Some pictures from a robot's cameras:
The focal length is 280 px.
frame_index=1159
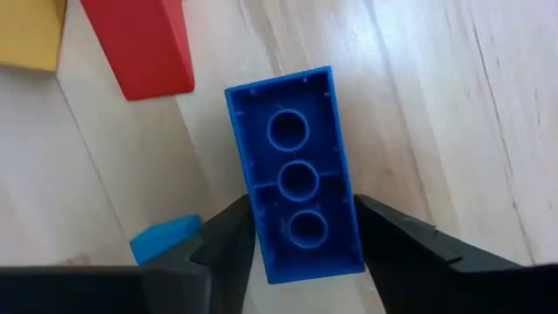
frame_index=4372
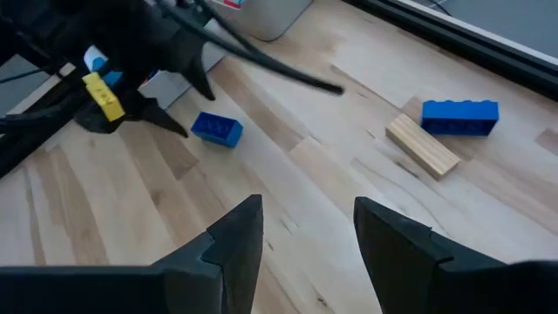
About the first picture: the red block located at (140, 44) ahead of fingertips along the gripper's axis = 0.010 metres
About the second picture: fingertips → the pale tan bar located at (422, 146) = 0.220 metres
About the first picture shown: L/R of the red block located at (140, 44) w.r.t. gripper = left
